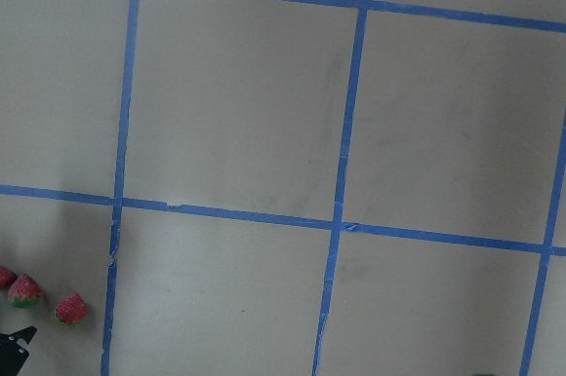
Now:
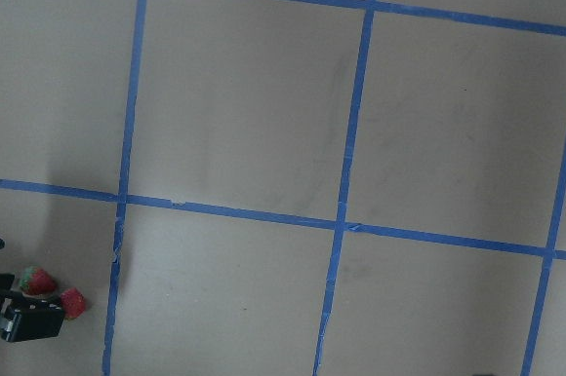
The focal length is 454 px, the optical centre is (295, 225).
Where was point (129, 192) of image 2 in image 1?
[124, 195]
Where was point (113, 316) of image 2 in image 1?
[111, 319]
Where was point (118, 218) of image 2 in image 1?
[114, 222]
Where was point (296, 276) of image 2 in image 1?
[293, 277]
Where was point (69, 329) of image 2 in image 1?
[69, 335]
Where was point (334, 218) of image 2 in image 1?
[330, 218]
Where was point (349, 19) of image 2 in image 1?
[343, 19]
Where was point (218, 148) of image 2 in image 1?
[213, 150]
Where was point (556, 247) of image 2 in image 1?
[553, 244]
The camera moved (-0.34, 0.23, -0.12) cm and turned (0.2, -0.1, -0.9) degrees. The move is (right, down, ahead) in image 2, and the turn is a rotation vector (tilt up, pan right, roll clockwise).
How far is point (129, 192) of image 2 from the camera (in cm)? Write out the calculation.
In image 1: (124, 195)
Lens distortion: small
With the camera's turn undone = (124, 195) rotated by (-0.2, 0.1, 0.9) degrees = (125, 194)
Parallax in x = 125 - 129 = -4 px, too small to triangulate
Estimated depth: about 50.3 cm
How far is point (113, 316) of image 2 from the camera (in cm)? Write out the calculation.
In image 1: (111, 319)
Lens distortion: small
With the camera's turn undone = (111, 319) rotated by (-0.2, 0.1, 0.9) degrees = (110, 318)
Parallax in x = 110 - 113 = -3 px, too small to triangulate
Estimated depth: about 51.8 cm
